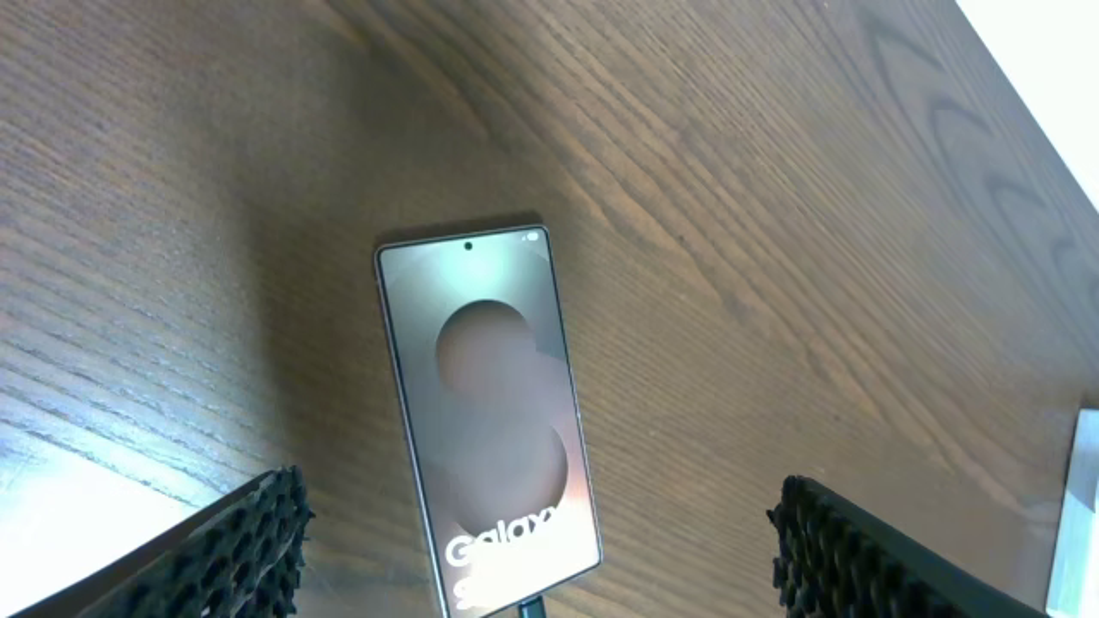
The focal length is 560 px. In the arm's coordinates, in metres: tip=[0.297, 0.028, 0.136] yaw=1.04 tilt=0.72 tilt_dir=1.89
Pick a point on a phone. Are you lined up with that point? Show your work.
Phone: at (471, 308)
Spot straight below the gripper: (364, 412)
Offset right in the picture ≈ 0.039 m
Offset up in the picture ≈ 0.043 m
Picture right, in the arm's axes = (cos(yaw), sin(yaw)) = (cos(1.04), sin(1.04)) = (0.506, 0.862)
Picture up, in the arm's axes = (-sin(yaw), cos(yaw)) = (-0.862, 0.506)
Move = offset right × picture right + offset up × picture up = 0.039 × (0.506, 0.862) + 0.043 × (-0.862, 0.506) = (-0.017, 0.055) m
Target = tip + move = (0.297, 0.028) + (-0.017, 0.055) = (0.280, 0.083) m
Length of the move = √((-0.017)² + 0.055²) = 0.058 m
Lined up (within 0.02 m)? 0.058 ≥ 0.02, so no
